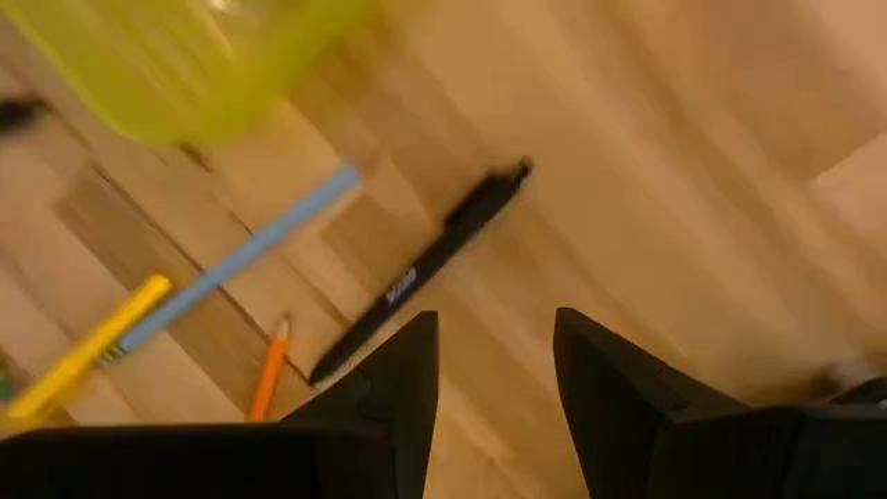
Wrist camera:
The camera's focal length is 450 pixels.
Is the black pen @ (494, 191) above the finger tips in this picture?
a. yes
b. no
a. yes

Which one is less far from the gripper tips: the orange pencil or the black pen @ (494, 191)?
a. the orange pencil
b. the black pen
b. the black pen

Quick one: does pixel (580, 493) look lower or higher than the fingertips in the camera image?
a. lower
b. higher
a. lower

